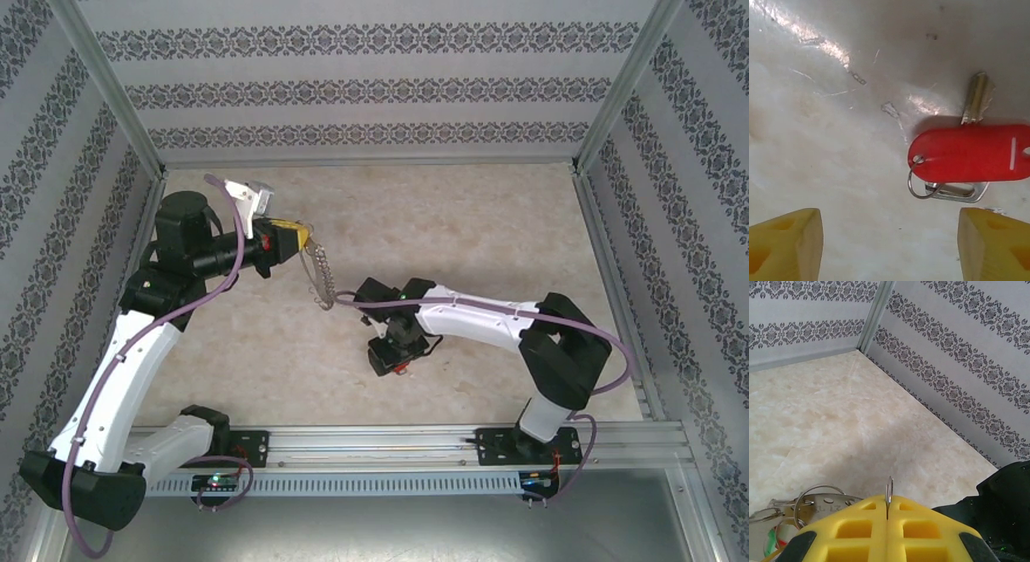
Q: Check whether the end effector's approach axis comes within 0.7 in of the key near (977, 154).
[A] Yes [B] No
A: B
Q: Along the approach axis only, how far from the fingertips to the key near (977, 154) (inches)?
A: 1.1 in
